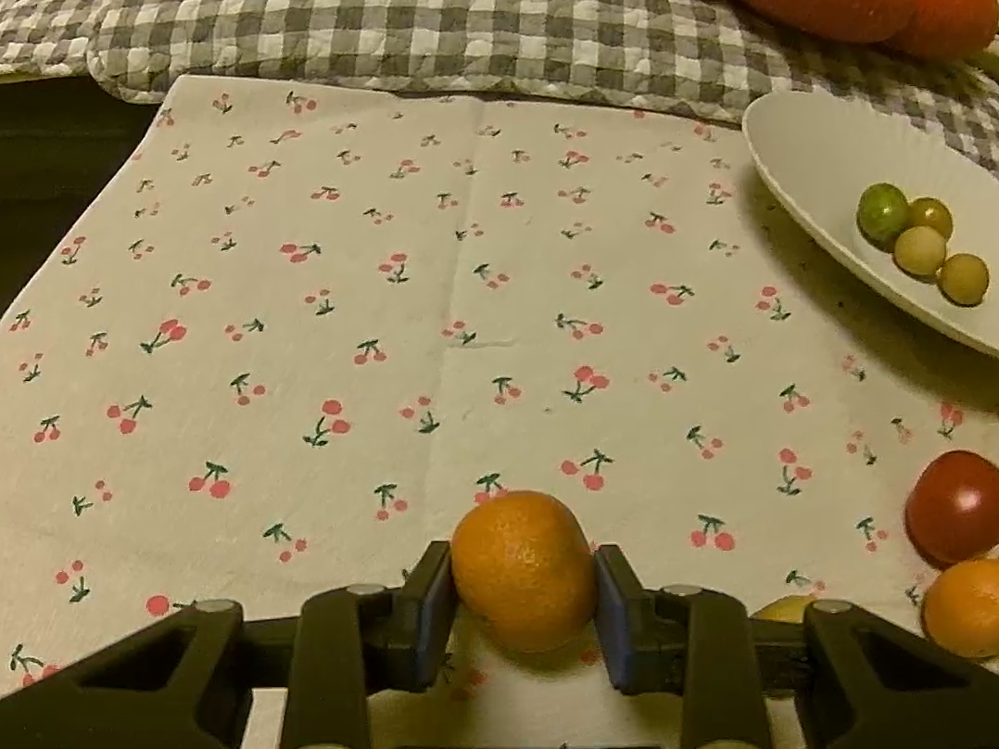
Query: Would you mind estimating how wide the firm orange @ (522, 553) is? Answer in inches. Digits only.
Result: 1.1
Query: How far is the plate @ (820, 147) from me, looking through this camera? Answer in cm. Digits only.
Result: 32.5
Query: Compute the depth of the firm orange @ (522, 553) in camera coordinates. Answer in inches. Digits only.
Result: 5.2
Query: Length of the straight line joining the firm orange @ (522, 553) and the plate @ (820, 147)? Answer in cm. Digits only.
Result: 29.7
